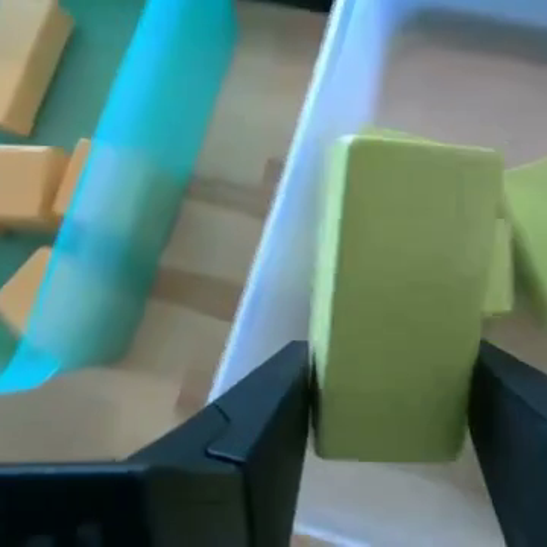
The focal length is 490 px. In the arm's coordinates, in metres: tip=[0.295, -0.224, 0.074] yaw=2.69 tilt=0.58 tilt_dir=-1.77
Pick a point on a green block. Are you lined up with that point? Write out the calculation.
Green block: pixel (414, 196)
Going straight down, the gripper lands at: (392, 359)
Gap right in the picture ~ 0.007 m
Gap up in the picture ~ 0.025 m
Picture right, in the arm's axes = (cos(yaw), sin(yaw)) = (cos(2.69), sin(2.69)) = (-0.900, 0.436)
Picture up, in the arm's axes = (-sin(yaw), cos(yaw)) = (-0.436, -0.900)
Move = gap right * picture right + gap up * picture up = 0.007 * (-0.900, 0.436) + 0.025 * (-0.436, -0.900) = (-0.017, -0.019) m
New position = tip + move = (0.295, -0.224) + (-0.017, -0.019) = (0.278, -0.243) m
Distance to move = sqrt((-0.017)**2 + (-0.019)**2) = 0.025 m
Lined up (within 0.02 m)? 0.025 >= 0.02, so no
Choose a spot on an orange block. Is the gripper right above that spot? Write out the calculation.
Orange block: pixel (28, 28)
Going straight down, the gripper lands at: (392, 359)
Gap right in the picture ~ -0.163 m
Gap up in the picture ~ 0.146 m
Picture right, in the arm's axes = (cos(yaw), sin(yaw)) = (cos(2.69), sin(2.69)) = (-0.900, 0.436)
Picture up, in the arm's axes = (-sin(yaw), cos(yaw)) = (-0.436, -0.900)
Move = gap right * picture right + gap up * picture up = -0.163 * (-0.900, 0.436) + 0.146 * (-0.436, -0.900) = (0.083, -0.202) m
New position = tip + move = (0.295, -0.224) + (0.083, -0.202) = (0.378, -0.426) m
Distance to move = sqrt(0.083**2 + (-0.202)**2) = 0.218 m
Lined up (within 0.02 m)? 0.218 >= 0.02, so no
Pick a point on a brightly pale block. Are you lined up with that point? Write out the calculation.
Brightly pale block: pixel (15, 298)
Going straight down, the gripper lands at: (392, 359)
Gap right in the picture ~ -0.141 m
Gap up in the picture ~ 0.024 m
Picture right, in the arm's axes = (cos(yaw), sin(yaw)) = (cos(2.69), sin(2.69)) = (-0.900, 0.436)
Picture up, in the arm's axes = (-sin(yaw), cos(yaw)) = (-0.436, -0.900)
Move = gap right * picture right + gap up * picture up = -0.141 * (-0.900, 0.436) + 0.024 * (-0.436, -0.900) = (0.116, -0.083) m
New position = tip + move = (0.295, -0.224) + (0.116, -0.083) = (0.411, -0.307) m
Distance to move = sqrt(0.116**2 + (-0.083)**2) = 0.143 m
Lined up (within 0.02 m)? 0.143 >= 0.02, so no
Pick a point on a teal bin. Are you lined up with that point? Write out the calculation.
Teal bin: pixel (143, 67)
Going straight down, the gripper lands at: (392, 359)
Gap right in the picture ~ -0.079 m
Gap up in the picture ~ 0.093 m
Picture right, in the arm's axes = (cos(yaw), sin(yaw)) = (cos(2.69), sin(2.69)) = (-0.900, 0.436)
Picture up, in the arm's axes = (-sin(yaw), cos(yaw)) = (-0.436, -0.900)
Move = gap right * picture right + gap up * picture up = -0.079 * (-0.900, 0.436) + 0.093 * (-0.436, -0.900) = (0.031, -0.118) m
New position = tip + move = (0.295, -0.224) + (0.031, -0.118) = (0.326, -0.342) m
Distance to move = sqrt(0.031**2 + (-0.118)**2) = 0.122 m
Lined up (within 0.02 m)? 0.122 >= 0.02, so no
